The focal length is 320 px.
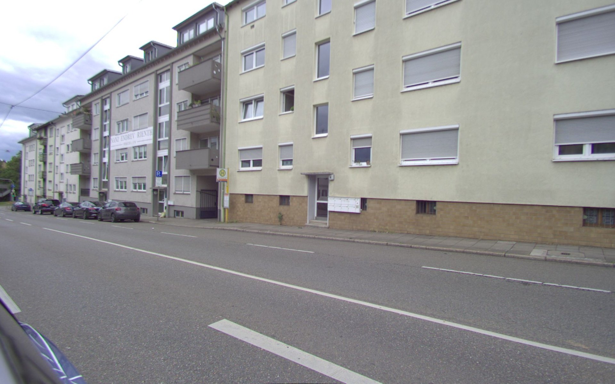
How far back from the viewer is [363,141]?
14.1 meters

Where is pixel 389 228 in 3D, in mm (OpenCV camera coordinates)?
(3545, 1504, 13145)

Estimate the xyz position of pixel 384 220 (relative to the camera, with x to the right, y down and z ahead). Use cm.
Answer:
(342, 119, 1328)

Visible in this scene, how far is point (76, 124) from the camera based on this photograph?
38.0 metres

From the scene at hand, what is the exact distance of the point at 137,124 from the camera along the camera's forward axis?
2941 cm

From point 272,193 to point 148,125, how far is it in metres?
16.5

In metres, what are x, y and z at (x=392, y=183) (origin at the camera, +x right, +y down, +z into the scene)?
(3.67, -0.29, 13.03)

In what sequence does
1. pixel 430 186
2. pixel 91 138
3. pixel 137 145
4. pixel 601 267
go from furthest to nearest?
pixel 91 138 > pixel 137 145 > pixel 430 186 > pixel 601 267

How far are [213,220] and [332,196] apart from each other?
11473mm

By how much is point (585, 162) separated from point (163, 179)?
27123 mm

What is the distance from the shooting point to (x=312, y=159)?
15763 millimetres

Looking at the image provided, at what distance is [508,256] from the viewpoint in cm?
854

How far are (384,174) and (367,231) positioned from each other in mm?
2482

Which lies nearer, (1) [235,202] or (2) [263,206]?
(2) [263,206]

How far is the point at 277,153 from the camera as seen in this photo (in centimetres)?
1735

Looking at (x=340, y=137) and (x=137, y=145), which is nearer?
(x=340, y=137)

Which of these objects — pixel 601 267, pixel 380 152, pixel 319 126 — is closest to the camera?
pixel 601 267

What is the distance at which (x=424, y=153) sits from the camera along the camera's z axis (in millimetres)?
12342

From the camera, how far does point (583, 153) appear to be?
9.41 metres

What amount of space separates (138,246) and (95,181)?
32.1 meters

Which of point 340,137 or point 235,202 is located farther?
point 235,202

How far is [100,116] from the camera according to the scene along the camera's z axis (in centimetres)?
3539

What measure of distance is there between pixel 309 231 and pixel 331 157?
351 centimetres
